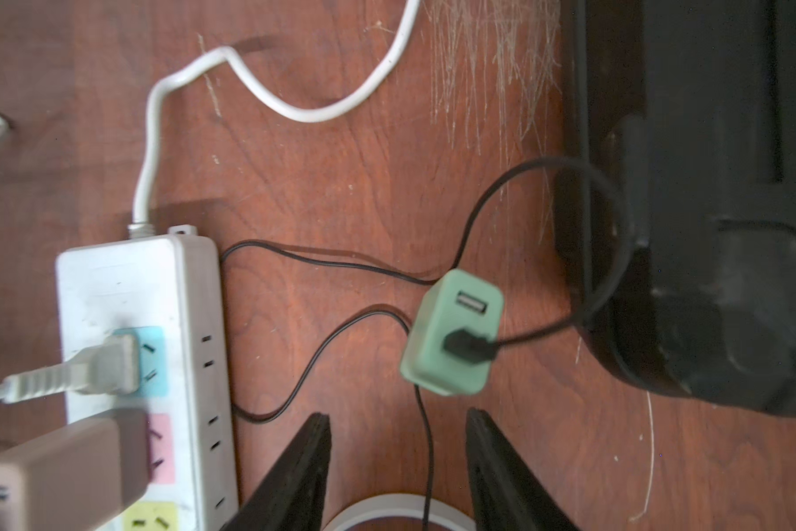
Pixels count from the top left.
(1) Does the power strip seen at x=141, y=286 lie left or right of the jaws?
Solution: left
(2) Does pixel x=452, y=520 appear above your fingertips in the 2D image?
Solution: no
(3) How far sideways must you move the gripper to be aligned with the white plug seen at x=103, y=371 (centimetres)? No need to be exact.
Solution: left 14 centimetres
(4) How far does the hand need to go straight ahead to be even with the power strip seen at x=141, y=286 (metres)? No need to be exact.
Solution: 0.07 metres
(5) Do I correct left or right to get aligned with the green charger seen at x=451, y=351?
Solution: right
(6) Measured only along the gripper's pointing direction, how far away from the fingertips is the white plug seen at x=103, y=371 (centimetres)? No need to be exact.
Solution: 4 centimetres
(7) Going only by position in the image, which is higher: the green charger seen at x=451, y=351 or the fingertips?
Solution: the green charger seen at x=451, y=351
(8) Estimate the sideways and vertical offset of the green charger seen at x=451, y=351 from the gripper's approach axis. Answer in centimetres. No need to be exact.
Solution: right 1 centimetre, then up 2 centimetres
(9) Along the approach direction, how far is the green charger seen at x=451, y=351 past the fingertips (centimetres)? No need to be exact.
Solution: 1 centimetre
